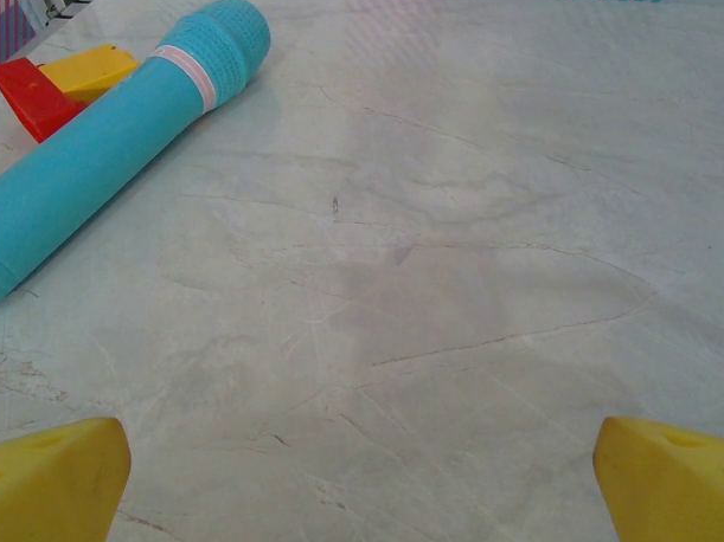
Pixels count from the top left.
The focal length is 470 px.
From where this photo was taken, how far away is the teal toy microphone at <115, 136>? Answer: 198 mm
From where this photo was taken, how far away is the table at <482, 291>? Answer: 185 mm
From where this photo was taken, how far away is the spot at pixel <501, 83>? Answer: 283 mm
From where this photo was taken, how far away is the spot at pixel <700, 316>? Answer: 179 mm
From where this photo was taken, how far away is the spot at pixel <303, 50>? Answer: 305 mm
